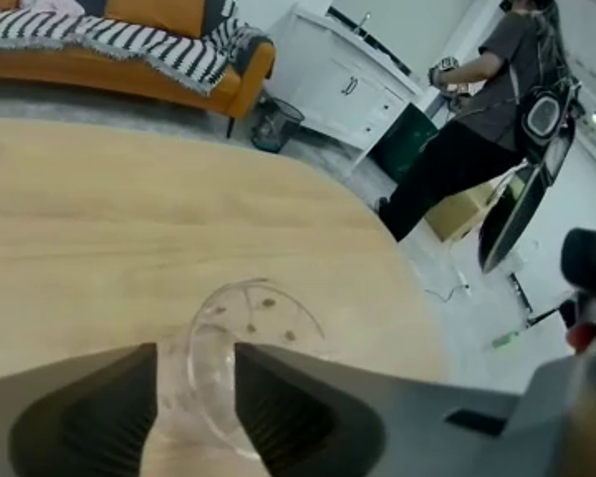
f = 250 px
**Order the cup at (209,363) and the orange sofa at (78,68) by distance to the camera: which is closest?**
Of the two, the cup at (209,363) and the orange sofa at (78,68), the one nearest the camera is the cup.

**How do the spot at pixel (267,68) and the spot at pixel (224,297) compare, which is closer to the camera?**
Looking at the spot at pixel (267,68) and the spot at pixel (224,297), the camera sits closer to the spot at pixel (224,297).

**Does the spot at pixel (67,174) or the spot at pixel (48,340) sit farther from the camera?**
Out of the spot at pixel (67,174) and the spot at pixel (48,340), the one further from the camera is the spot at pixel (67,174).

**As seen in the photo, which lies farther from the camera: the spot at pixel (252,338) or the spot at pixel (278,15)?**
From the camera's viewpoint, the farther of the spot at pixel (252,338) and the spot at pixel (278,15) is the spot at pixel (278,15).

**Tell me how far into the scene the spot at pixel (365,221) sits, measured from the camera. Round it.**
The camera's distance to the spot at pixel (365,221) comes out to 0.48 m.

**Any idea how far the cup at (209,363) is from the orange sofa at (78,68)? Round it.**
The estimated distance from the orange sofa at (78,68) to the cup at (209,363) is 1.14 m.

